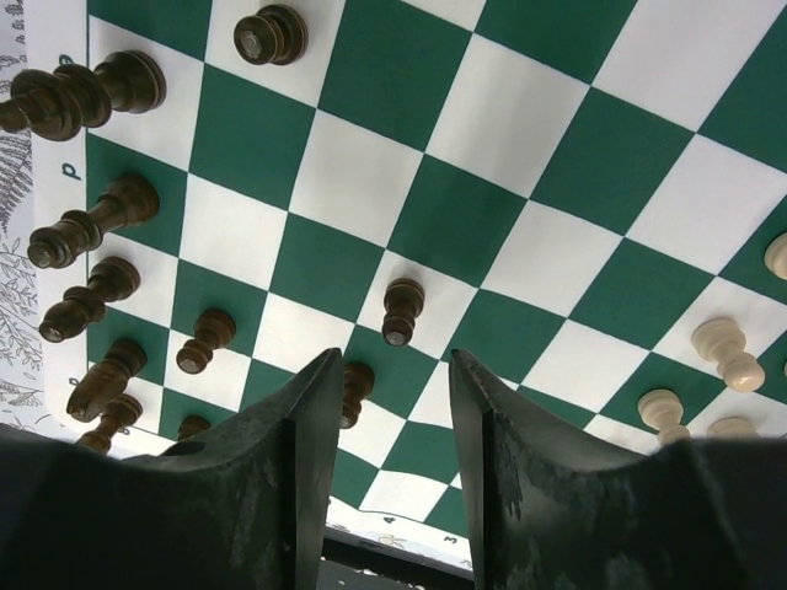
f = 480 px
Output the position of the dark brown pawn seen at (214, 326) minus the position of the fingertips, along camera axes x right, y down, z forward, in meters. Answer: (-0.072, -0.009, 0.045)
